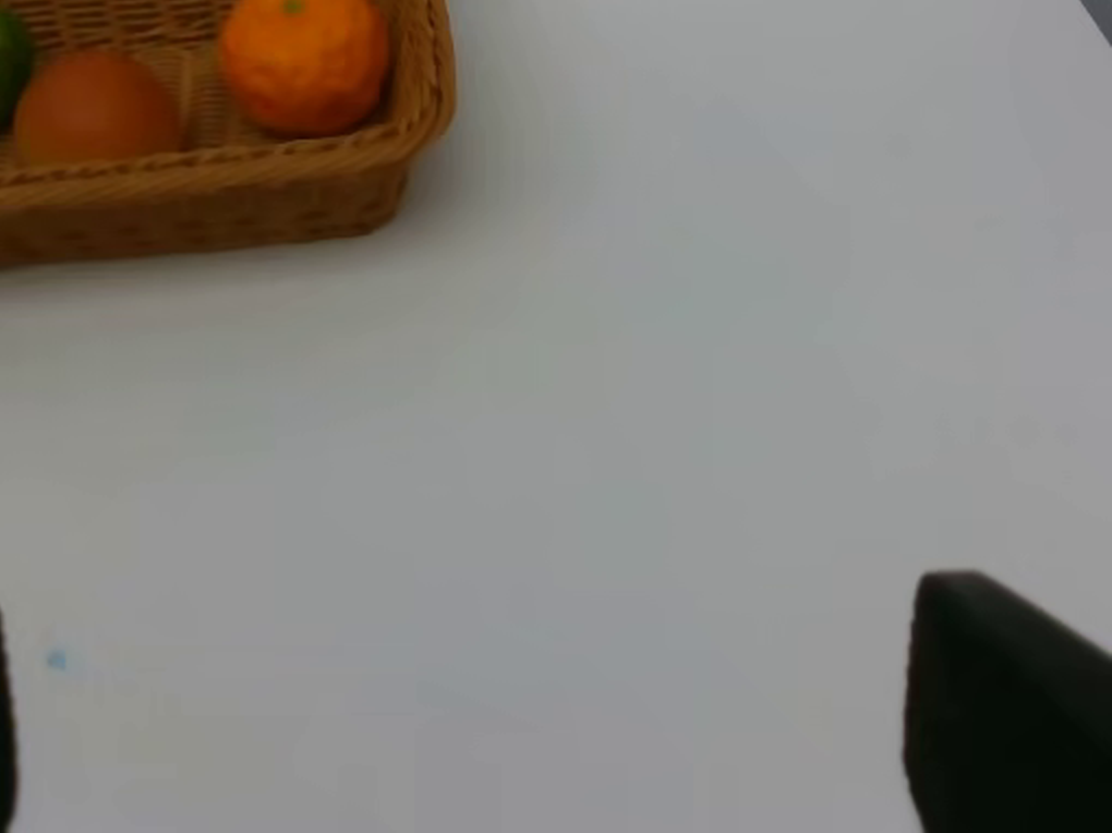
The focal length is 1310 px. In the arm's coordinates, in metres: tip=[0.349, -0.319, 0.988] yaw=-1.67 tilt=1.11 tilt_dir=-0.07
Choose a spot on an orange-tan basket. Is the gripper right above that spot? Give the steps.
Orange-tan basket: at (110, 208)
Spot straight below the gripper: below the picture
Gap right in the picture: about -0.139 m
Gap up in the picture: about 0.327 m
Picture right, in the arm's axes = (cos(yaw), sin(yaw)) = (cos(-1.67), sin(-1.67)) = (-0.099, -0.995)
Picture up, in the arm's axes = (-sin(yaw), cos(yaw)) = (0.995, -0.099)
Move = gap right * picture right + gap up * picture up = -0.139 * (-0.099, -0.995) + 0.327 * (0.995, -0.099) = (0.339, 0.106) m
Target = tip + move = (0.349, -0.319) + (0.339, 0.106) = (0.688, -0.213) m
Distance to move = sqrt(0.339^2 + 0.106^2) = 0.355 m
Lined up (within 0.02 m)? 0.355 >= 0.02, so no
